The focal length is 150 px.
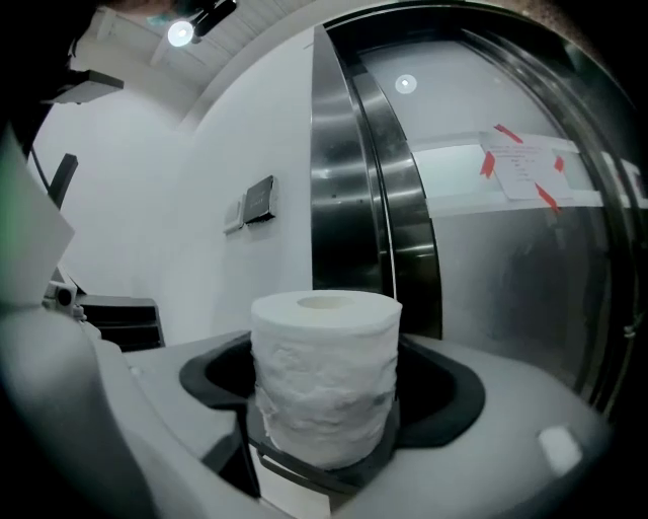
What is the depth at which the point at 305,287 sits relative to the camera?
22.8 cm

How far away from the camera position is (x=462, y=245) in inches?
10.68

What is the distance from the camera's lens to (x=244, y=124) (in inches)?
17.56

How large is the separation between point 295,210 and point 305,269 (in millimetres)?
108

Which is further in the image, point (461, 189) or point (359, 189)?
point (461, 189)

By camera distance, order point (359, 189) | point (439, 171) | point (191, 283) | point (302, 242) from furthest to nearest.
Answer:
1. point (191, 283)
2. point (439, 171)
3. point (302, 242)
4. point (359, 189)

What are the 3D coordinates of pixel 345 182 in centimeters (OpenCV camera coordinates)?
(2.4, -8.7, 16.5)

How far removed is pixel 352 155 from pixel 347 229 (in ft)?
0.314

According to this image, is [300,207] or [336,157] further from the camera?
[300,207]

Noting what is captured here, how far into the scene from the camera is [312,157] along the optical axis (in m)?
0.193

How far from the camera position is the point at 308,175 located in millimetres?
257

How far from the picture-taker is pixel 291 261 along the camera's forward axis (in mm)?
250

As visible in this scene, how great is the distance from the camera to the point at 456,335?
0.254 m

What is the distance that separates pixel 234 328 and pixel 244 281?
0.114 meters

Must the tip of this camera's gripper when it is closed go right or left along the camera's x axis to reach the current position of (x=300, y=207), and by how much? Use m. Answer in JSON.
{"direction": "left", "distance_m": 0.036}

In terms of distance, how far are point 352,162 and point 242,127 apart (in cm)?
60.9

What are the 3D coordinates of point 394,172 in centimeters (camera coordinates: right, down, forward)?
(17.8, -22.0, 34.3)

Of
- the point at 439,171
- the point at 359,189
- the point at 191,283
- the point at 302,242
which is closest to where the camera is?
the point at 359,189

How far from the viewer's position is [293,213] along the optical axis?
0.859 ft

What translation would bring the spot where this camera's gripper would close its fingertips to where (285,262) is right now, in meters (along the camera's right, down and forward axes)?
(-0.061, -0.047, 0.149)

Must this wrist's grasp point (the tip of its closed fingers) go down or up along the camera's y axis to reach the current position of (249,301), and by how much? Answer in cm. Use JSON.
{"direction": "down", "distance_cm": 3.3}

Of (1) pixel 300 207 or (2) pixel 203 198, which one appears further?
(2) pixel 203 198

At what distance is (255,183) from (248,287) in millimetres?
240

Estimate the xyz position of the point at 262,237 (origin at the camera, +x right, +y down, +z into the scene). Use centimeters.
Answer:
(-12.4, -4.2, 29.0)

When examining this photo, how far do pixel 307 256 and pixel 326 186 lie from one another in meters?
0.108

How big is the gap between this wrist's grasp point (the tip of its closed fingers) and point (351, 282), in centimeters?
6.2

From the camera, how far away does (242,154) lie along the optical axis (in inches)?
15.37
